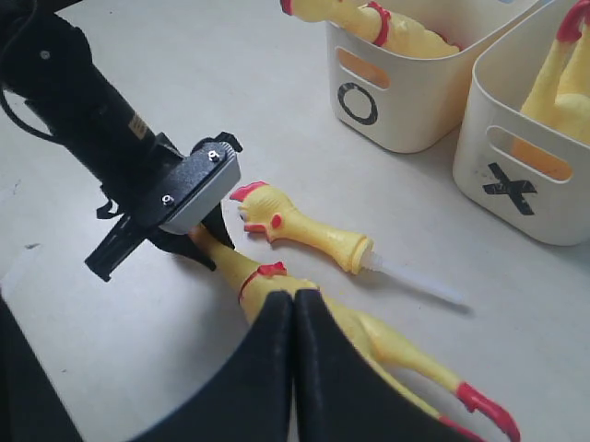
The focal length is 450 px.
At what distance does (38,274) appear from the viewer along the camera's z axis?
0.488 m

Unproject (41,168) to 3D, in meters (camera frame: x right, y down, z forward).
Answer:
(-0.323, -0.044, 0.589)

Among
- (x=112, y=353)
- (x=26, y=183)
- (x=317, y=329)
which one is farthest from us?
(x=26, y=183)

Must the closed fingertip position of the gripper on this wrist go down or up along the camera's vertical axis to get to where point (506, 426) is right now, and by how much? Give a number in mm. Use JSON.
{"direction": "down", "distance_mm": 131}

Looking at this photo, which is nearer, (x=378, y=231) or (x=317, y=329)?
(x=317, y=329)

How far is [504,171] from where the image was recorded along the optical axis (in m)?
0.437

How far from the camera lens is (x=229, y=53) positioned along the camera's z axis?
717mm

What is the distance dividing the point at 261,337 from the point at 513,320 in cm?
39.9

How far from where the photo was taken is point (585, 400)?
14.77 inches

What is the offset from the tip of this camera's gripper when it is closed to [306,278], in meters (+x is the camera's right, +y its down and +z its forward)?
(0.014, 0.046, 0.341)

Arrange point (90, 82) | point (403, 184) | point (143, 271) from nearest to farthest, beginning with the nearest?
point (90, 82) → point (143, 271) → point (403, 184)

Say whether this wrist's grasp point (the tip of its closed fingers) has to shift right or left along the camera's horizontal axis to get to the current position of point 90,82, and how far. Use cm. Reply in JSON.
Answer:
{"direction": "left", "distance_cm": 12.8}

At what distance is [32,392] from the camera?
0.412 meters

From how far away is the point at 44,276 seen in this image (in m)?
0.487

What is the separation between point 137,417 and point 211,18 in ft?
2.085

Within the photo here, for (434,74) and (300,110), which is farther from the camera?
(300,110)

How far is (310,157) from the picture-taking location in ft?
1.857

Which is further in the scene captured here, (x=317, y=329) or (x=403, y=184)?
(x=403, y=184)

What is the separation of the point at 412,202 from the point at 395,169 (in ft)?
0.169

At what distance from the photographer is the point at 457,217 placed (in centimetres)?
49.4

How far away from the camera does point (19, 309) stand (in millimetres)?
464

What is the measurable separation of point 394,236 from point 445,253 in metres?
0.054

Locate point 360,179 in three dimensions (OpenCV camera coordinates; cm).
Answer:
(8.0, -2.7, 53.8)

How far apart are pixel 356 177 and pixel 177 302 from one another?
0.246m

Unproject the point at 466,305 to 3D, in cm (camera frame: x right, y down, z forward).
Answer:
(16.4, 9.8, 43.3)

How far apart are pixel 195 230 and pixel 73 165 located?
0.271m

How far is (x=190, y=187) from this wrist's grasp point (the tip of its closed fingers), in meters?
0.206
